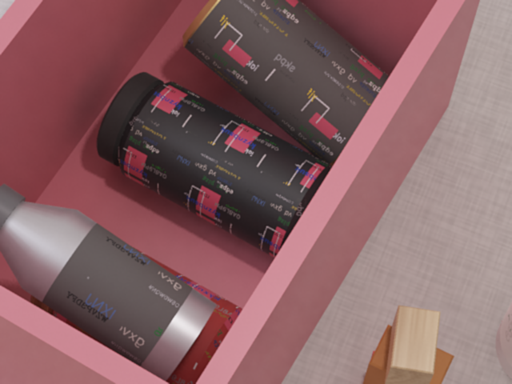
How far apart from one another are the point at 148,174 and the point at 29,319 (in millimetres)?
188

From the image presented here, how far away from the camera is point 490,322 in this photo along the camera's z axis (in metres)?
0.815

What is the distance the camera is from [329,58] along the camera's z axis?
799mm

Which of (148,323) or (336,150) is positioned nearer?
(148,323)

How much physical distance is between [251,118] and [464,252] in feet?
0.519

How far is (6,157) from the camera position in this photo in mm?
764

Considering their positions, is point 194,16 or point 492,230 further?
point 194,16

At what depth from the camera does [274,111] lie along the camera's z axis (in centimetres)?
81.2

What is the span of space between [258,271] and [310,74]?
0.406 feet

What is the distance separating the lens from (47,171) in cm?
83.3

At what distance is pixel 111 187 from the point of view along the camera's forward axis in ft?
2.774

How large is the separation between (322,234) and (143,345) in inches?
4.31

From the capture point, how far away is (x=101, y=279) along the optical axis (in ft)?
2.255

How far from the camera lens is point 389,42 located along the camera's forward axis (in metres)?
0.827

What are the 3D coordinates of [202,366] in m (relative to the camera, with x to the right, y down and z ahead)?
(-0.029, 0.094, 0.737)

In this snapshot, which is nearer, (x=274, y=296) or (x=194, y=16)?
(x=274, y=296)

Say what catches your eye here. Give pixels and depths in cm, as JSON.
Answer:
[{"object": "block", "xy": [413, 346], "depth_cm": 69.4}, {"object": "can", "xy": [289, 68], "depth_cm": 79.5}]

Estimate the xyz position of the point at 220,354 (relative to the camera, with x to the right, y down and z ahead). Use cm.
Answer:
(-1.6, 7.5, 62.7)
